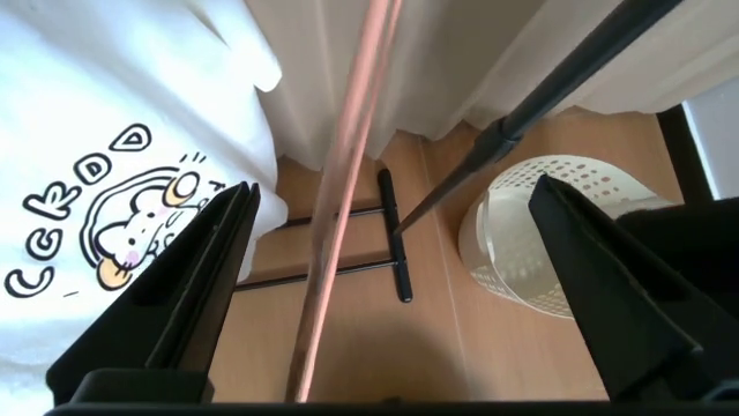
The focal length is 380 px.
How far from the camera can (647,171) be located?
1.23 metres

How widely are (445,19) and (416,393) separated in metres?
0.93

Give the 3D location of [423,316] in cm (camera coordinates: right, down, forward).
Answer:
(16.3, 31.2, 109.8)

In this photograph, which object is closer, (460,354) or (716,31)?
(716,31)

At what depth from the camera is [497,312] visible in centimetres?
110.9

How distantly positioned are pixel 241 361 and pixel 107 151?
891 mm

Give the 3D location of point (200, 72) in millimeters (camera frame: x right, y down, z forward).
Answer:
(-163, -133, 367)

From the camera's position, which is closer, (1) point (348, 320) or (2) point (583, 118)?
(1) point (348, 320)

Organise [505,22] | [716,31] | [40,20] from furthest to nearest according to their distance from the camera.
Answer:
[716,31] → [505,22] → [40,20]

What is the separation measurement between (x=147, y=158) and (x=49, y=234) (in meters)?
0.10

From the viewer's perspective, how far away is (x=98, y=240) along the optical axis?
359mm

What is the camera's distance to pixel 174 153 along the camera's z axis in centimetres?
38.5

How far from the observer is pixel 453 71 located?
2.499 ft

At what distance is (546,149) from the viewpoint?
123.4 cm

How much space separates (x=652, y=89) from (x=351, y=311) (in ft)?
3.48

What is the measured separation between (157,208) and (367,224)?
2.525ft

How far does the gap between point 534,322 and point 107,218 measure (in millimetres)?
1101

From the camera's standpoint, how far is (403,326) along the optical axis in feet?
3.57

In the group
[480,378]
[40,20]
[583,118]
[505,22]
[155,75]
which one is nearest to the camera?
[40,20]

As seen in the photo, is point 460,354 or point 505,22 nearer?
point 505,22

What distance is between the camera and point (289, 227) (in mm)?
1136

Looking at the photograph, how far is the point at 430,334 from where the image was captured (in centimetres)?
108.7

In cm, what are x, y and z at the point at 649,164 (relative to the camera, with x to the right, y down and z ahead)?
(93.3, -14.6, 123.6)
